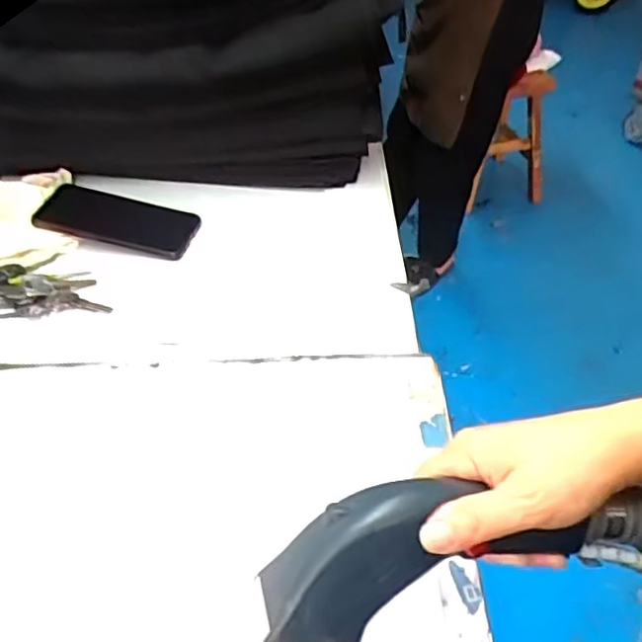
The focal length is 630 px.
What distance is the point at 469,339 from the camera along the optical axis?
5.928 ft

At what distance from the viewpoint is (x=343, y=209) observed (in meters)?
0.785

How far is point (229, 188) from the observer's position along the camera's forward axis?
767 mm

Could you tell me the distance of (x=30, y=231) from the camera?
0.676 metres

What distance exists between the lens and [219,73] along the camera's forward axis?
0.620 meters

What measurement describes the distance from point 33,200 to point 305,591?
550 millimetres

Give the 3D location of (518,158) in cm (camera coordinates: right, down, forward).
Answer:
(71.2, -58.7, 228.2)

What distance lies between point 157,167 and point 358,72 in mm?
260

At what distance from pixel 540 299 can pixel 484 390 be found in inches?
20.01

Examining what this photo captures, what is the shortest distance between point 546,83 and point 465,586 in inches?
84.82

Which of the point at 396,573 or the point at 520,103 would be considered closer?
the point at 396,573

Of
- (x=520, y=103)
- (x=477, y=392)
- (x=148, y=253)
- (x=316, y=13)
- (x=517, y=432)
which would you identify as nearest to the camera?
(x=517, y=432)

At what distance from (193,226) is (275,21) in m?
0.229

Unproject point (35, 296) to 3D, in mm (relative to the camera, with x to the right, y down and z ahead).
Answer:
(-276, -23, 610)

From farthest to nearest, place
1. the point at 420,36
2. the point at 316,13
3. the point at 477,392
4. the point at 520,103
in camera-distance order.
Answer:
1. the point at 520,103
2. the point at 477,392
3. the point at 420,36
4. the point at 316,13

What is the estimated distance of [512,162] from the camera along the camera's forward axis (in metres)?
2.282

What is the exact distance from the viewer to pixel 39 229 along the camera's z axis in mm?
674

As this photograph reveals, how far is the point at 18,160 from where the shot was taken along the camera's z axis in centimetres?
74.1

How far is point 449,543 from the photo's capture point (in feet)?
1.034

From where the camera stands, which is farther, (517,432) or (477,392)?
(477,392)

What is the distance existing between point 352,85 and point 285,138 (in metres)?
0.092

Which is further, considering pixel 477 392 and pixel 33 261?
pixel 477 392

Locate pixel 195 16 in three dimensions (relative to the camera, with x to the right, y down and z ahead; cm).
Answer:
(-11.8, -28.4, 58.9)
